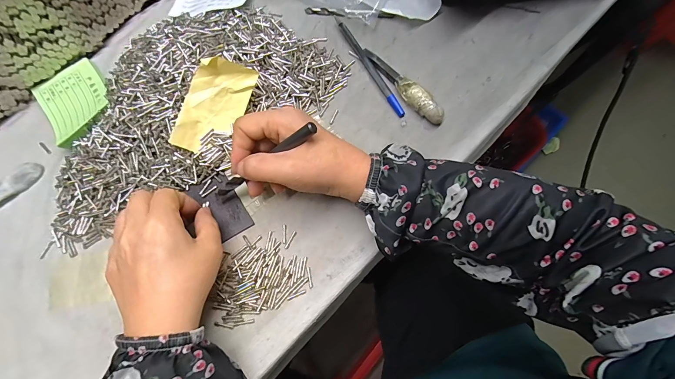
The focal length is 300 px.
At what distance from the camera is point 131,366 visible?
185mm

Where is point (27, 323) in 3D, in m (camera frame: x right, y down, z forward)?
(-0.272, 0.118, 0.262)

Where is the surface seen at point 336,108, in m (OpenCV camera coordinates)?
(-0.001, -0.084, 0.310)

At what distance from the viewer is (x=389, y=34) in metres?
0.333

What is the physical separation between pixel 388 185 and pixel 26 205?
1.160 ft

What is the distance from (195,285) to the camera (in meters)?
0.215

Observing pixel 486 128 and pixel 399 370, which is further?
pixel 399 370

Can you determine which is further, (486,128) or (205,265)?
(486,128)

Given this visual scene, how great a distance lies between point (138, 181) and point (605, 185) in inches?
74.61

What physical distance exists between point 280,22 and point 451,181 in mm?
272

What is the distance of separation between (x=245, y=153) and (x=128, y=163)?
136 millimetres

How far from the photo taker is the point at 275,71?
31.7 centimetres

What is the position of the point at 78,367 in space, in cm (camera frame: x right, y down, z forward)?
(-21.7, 15.0, 25.1)

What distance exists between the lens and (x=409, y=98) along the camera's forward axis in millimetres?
298

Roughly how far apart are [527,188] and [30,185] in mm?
453

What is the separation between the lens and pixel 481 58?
32.0cm

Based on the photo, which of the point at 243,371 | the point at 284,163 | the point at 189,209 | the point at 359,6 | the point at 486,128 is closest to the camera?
the point at 284,163

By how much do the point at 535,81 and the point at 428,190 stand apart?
199 mm

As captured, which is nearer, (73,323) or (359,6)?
(73,323)

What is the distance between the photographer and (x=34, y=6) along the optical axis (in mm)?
285

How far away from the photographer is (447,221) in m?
0.229

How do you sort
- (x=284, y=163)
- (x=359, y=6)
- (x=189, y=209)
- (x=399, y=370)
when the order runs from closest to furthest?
(x=284, y=163) → (x=189, y=209) → (x=359, y=6) → (x=399, y=370)

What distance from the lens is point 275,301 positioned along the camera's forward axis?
0.257 m
